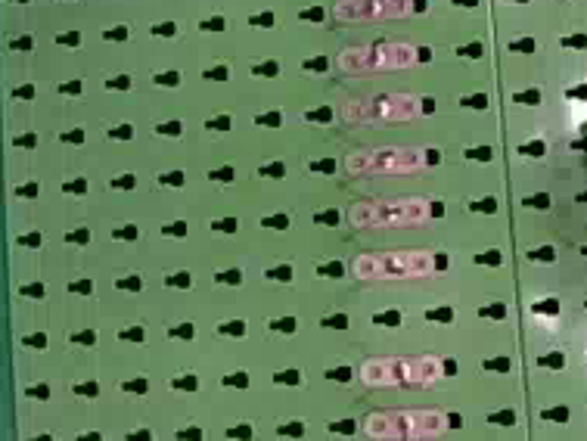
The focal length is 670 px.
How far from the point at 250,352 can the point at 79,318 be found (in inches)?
6.88

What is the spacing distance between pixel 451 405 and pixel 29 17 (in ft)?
1.874

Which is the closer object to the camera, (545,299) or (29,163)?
(545,299)

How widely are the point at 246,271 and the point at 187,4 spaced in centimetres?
27.3

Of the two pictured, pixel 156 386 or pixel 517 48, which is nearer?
pixel 517 48

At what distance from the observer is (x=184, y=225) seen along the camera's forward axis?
0.693 metres

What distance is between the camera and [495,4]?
623 millimetres

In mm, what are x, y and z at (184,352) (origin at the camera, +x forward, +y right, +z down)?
(673, -104, 128)

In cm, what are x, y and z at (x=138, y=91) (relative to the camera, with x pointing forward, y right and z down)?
(68.0, -15.3, -12.9)

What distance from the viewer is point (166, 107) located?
675 millimetres

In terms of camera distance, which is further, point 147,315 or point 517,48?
point 147,315

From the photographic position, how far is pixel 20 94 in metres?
0.710

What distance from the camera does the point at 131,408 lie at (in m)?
0.682

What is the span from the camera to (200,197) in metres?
0.670

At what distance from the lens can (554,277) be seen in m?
0.617

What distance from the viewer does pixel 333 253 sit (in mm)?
650

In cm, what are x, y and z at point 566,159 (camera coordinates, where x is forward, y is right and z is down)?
(61.4, 25.9, -5.7)

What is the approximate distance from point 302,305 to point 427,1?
31.9cm

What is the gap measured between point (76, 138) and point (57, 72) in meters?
0.068

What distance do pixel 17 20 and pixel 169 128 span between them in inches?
7.55

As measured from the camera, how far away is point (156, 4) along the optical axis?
2.220ft
